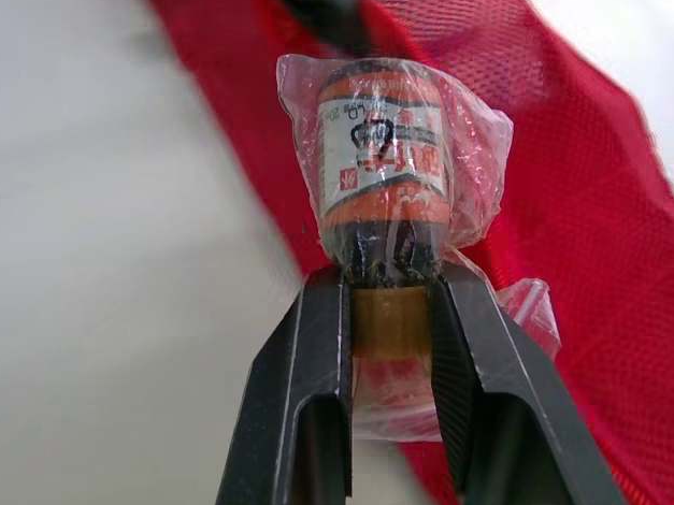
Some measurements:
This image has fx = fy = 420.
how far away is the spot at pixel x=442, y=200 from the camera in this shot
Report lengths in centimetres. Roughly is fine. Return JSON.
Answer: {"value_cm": 9}
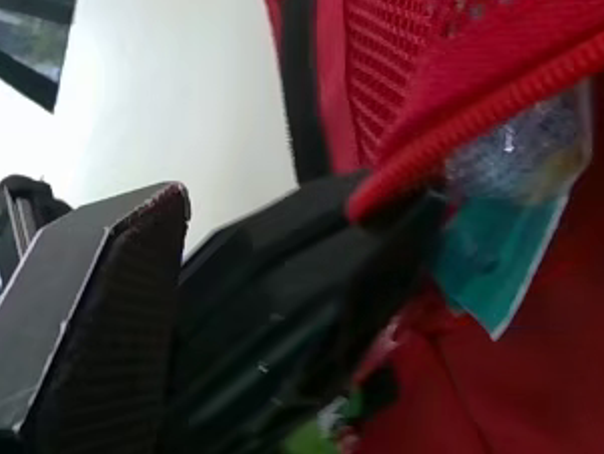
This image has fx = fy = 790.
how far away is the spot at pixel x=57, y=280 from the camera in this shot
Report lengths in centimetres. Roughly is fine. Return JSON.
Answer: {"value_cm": 7}
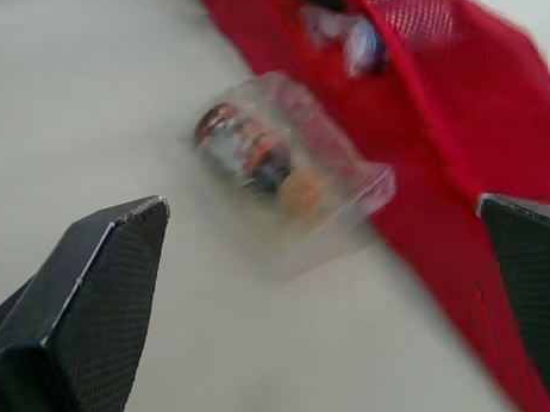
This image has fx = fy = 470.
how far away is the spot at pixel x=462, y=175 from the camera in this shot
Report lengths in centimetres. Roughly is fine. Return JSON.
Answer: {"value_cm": 22}
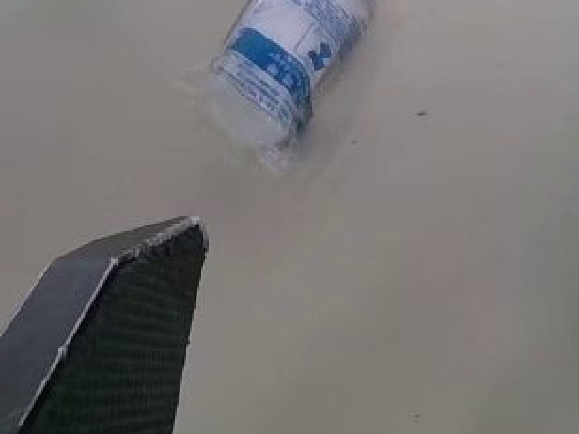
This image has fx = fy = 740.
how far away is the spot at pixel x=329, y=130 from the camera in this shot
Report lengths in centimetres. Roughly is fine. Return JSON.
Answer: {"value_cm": 21}
